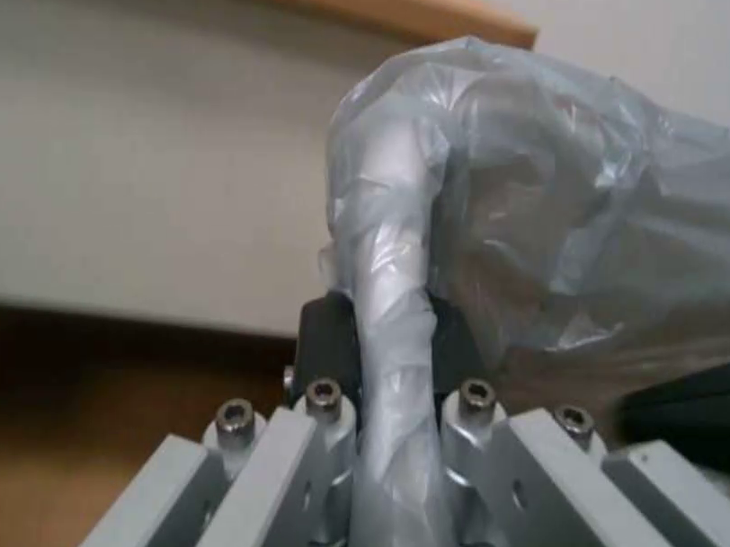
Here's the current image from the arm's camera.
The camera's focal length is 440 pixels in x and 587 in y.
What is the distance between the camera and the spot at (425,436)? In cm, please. Approx. 9.8 cm.
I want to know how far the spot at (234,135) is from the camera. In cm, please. Approx. 21.6 cm.
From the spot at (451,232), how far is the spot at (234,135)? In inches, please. Approx. 5.0 in.
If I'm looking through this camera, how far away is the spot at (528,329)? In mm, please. Approx. 158 mm.
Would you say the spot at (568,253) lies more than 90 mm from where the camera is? Yes.
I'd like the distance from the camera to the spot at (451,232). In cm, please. Approx. 14.0 cm.
